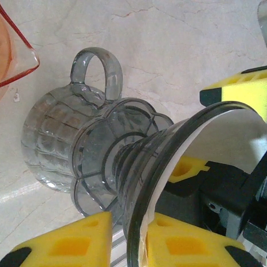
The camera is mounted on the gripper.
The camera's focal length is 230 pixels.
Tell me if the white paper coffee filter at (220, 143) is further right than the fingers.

Yes.

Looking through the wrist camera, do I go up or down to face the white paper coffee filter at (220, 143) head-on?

up

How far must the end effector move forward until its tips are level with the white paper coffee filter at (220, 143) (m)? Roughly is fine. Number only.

0.04

